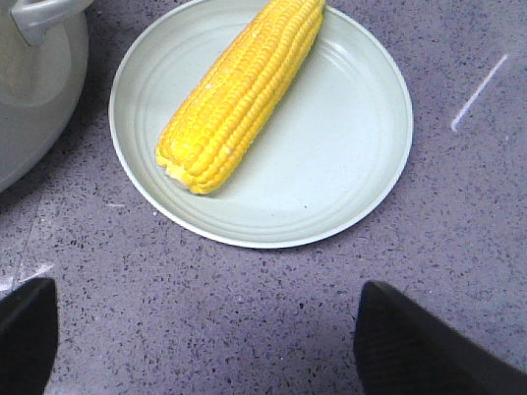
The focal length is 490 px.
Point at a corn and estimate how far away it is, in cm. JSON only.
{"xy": [206, 138], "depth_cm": 28.6}
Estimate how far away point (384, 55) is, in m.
0.34
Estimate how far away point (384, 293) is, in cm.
11.0
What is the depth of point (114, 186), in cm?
32.5
